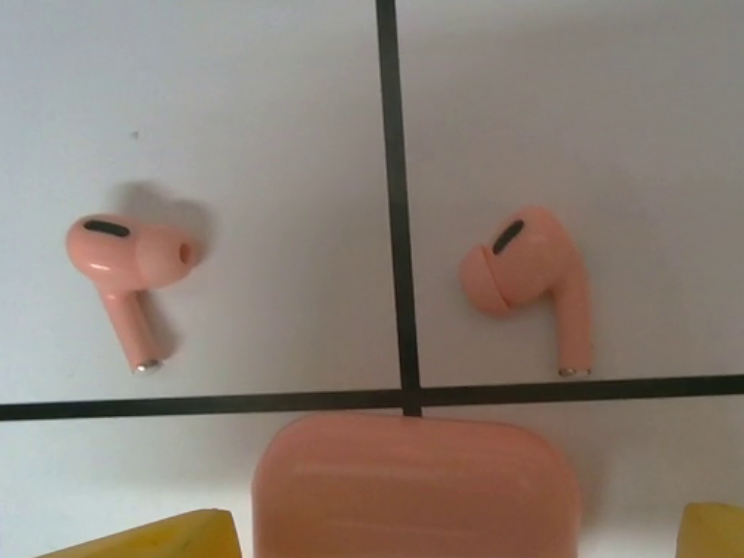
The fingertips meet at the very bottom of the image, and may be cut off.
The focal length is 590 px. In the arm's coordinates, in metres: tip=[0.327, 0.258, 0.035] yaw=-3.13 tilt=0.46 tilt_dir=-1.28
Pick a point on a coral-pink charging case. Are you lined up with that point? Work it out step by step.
Coral-pink charging case: at (415, 538)
Spot straight below the gripper: (460, 527)
Gap right in the image ~ -0.008 m
Gap up in the image ~ -0.002 m
Image right, in the arm's axes = (cos(yaw), sin(yaw)) = (cos(-3.13), sin(-3.13)) = (-1.000, -0.012)
Image up, in the arm's axes = (-sin(yaw), cos(yaw)) = (0.012, -1.000)
Move = gap right * image right + gap up * image up = -0.008 * (-1.000, -0.012) + (-0.002) * (0.012, -1.000) = (0.008, 0.002) m
Target = tip + move = (0.327, 0.258) + (0.008, 0.002) = (0.335, 0.260) m
Distance to move = sqrt(0.008**2 + 0.002**2) = 0.008 m
Lined up (within 0.02 m)? 0.008 < 0.02, so yes
